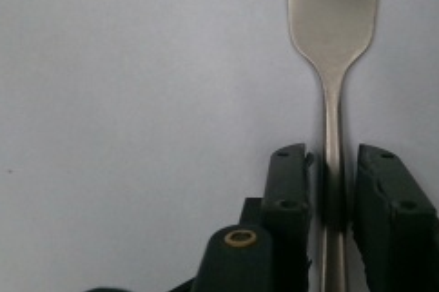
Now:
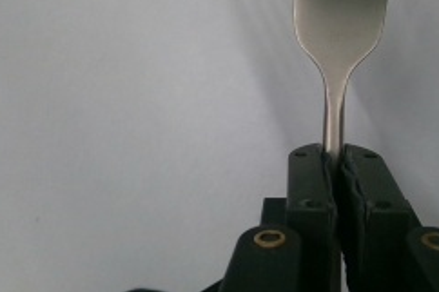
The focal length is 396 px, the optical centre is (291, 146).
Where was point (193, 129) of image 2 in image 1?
[214, 71]
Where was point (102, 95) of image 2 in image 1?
[97, 14]
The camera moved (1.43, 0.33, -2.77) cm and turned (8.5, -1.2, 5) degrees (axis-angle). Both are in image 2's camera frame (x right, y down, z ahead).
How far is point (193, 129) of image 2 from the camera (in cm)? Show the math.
In image 1: (214, 71)
Lens distortion: small
Without the rotation = (214, 71) rotated by (-8.5, 1.2, -5) degrees = (220, 137)
Shift in x = 220 - 193 = 27 px
Pixels from centre = 220 - 291 = -71 px
Depth = (focal length * move right - pixels from centre * move ahead) / shift = (396 * 1.43 - (-71) * (-2.77)) / 27 = (566.28 - 196.67) / 27 = 369.61 / 27 = 13.7 cm
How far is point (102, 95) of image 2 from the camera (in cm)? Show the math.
In image 1: (97, 14)
Lens distortion: small
Without the rotation = (97, 14) rotated by (-8.5, 1.2, -5) degrees = (106, 94)
Shift in x = 106 - 102 = 4 px, too small to triangulate
Estimated depth: about 13.6 cm
